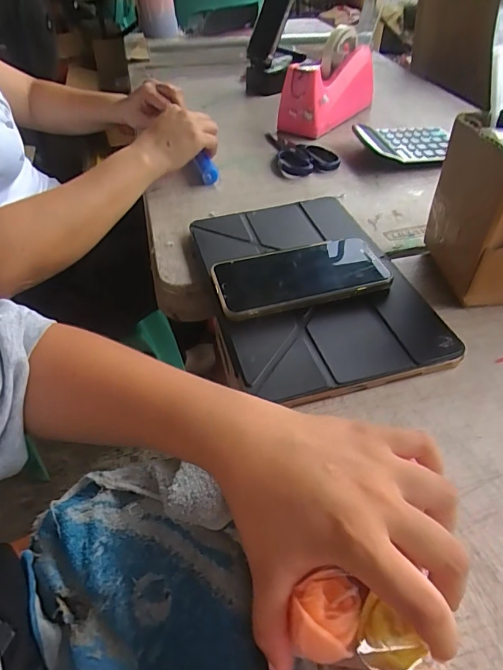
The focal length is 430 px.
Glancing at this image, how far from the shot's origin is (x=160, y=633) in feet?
1.021

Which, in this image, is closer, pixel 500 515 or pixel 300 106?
pixel 500 515

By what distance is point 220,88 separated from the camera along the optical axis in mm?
889

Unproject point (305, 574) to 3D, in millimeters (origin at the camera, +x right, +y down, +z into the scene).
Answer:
(26, 117, 209)

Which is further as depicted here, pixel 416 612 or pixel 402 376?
pixel 402 376

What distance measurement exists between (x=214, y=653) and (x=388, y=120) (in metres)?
0.813

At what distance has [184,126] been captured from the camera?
1.787 feet

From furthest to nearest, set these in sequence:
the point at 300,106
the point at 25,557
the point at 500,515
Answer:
the point at 300,106 > the point at 25,557 > the point at 500,515

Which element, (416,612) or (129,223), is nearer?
(416,612)

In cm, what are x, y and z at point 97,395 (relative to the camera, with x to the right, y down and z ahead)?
(-9.4, 3.7, 26.1)

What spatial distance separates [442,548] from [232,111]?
2.697 feet

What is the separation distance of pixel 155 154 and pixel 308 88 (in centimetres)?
29.2

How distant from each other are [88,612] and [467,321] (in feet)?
1.271

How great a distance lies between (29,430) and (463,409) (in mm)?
314

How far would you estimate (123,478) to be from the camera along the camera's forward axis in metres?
0.385

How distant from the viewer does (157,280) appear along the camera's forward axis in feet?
1.511

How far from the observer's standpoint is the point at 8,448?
0.942 feet

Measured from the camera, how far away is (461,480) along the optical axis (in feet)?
0.921

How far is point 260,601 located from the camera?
0.682ft

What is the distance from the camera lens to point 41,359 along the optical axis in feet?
0.923

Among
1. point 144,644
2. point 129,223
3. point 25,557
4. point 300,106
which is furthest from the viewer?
point 300,106

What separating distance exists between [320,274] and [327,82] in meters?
0.453

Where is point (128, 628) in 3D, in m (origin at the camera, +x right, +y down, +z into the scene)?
(-0.089, 0.212, 0.309)
